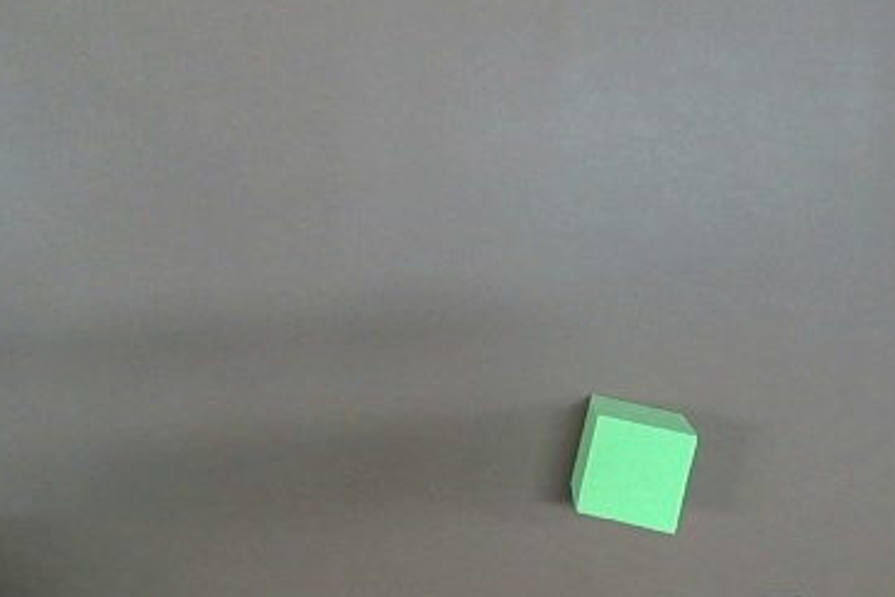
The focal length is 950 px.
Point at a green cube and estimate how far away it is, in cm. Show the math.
Pixel: (634, 466)
Edges: (578, 452), (690, 477)
Apparent size = √((690 - 578)² + (477 - 452)²) = 115 px
Real size ≈ 6.7 cm
Depth = focal length × real size / apparent size = 950 × 6.7 / 115 = 55.3 cm
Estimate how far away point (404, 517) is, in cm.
60.9
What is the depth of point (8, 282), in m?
0.592
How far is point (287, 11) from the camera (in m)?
0.586
